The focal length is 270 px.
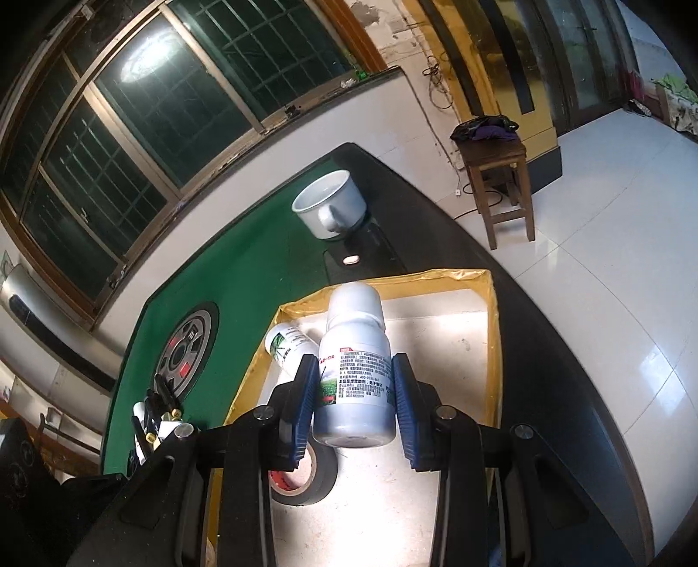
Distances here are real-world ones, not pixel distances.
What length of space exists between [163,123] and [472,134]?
1552 mm

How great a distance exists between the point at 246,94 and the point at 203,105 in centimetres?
24.3

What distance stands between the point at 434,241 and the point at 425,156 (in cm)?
134.6

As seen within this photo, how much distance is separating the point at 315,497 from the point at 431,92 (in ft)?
5.30

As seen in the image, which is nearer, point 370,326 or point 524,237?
point 370,326

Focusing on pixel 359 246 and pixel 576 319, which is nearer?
pixel 359 246

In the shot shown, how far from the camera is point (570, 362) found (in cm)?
13.1

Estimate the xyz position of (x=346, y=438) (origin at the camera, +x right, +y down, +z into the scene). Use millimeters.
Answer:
(-1, 53, 90)

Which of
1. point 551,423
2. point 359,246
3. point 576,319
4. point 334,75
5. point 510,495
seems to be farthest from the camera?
point 334,75

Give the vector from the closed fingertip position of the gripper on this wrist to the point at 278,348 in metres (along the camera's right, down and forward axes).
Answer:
(-0.059, 0.007, 0.081)

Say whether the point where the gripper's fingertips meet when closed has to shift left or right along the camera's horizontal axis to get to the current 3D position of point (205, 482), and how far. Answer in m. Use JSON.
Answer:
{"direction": "left", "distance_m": 0.045}

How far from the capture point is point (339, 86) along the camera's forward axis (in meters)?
1.05

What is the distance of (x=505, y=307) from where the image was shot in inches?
7.14

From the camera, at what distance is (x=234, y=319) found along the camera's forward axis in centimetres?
37.4

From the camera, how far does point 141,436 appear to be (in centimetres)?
24.9

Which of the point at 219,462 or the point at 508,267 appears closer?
the point at 219,462

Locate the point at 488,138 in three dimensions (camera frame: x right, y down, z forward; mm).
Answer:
(584, -660, 882)

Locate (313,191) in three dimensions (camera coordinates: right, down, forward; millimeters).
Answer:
(-51, -145, 354)

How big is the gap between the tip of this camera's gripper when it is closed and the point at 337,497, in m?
0.10

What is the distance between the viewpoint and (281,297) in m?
0.34

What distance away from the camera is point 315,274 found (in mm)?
337

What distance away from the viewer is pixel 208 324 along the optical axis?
1.337 ft

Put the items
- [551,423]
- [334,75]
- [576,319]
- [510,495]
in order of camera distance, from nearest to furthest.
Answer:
1. [510,495]
2. [551,423]
3. [576,319]
4. [334,75]

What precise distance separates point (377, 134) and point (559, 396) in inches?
55.24

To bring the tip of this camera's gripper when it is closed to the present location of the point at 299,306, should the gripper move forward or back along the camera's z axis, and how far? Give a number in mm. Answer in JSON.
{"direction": "forward", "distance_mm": 119}

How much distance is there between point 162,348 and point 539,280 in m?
1.30

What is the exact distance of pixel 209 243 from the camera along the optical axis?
719 mm
